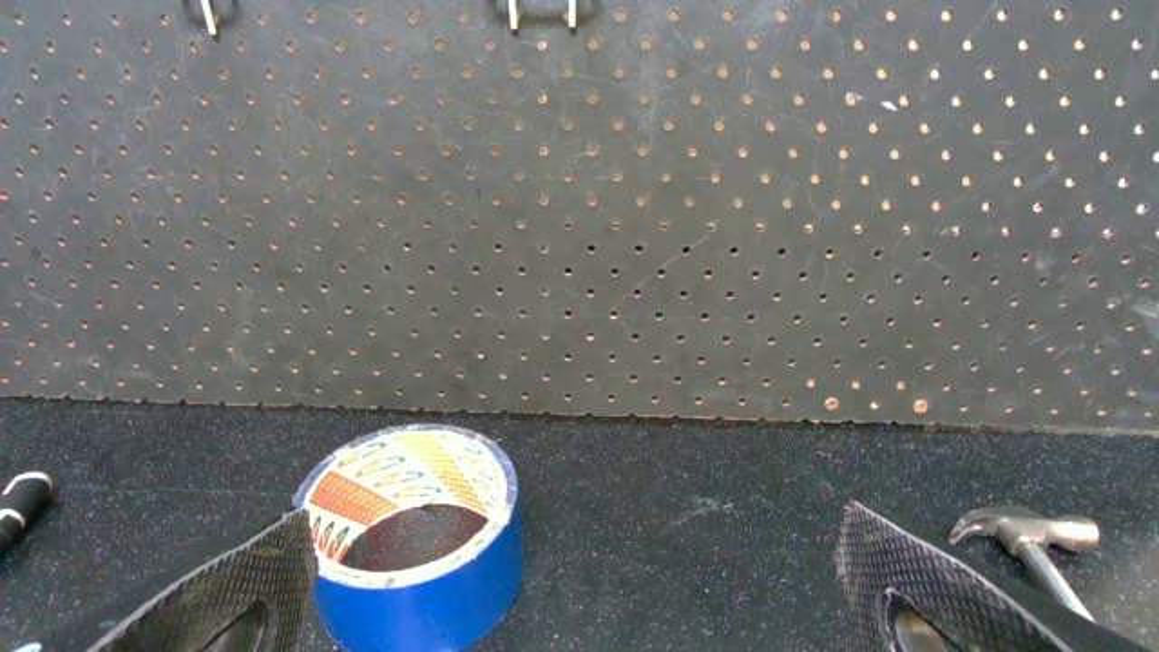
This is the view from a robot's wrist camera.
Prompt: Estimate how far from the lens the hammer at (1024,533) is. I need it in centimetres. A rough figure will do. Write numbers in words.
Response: twenty-six centimetres

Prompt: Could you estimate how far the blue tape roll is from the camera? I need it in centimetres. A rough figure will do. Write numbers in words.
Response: twenty-two centimetres

